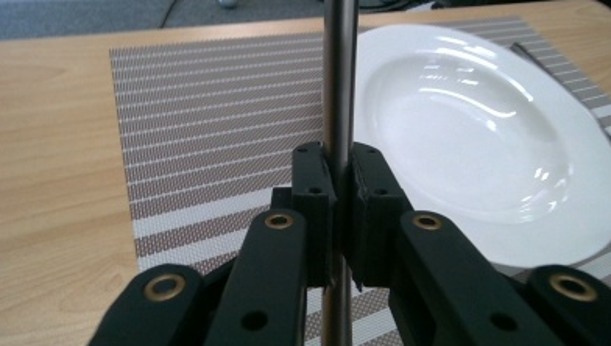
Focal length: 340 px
Operator: Do you think the spot at pixel (106, 197) or the striped placemat @ (215, 106) is closer to the camera?
Robot: spot at pixel (106, 197)
Operator: Do you think the spot at pixel (440, 271) or the spot at pixel (593, 125) is closer to the camera?
Robot: spot at pixel (440, 271)
Operator: Do you think the spot at pixel (420, 340) or the spot at pixel (483, 226) is closer to the camera?
Robot: spot at pixel (420, 340)
Operator: What depth would a depth sensor at the camera report for the spot at pixel (532, 190) in metres? Leave out the unit.
Robot: 0.231
Operator: For this image, determine the depth of the spot at pixel (80, 69). (Unit: metres) Leave out the unit.
Robot: 0.247
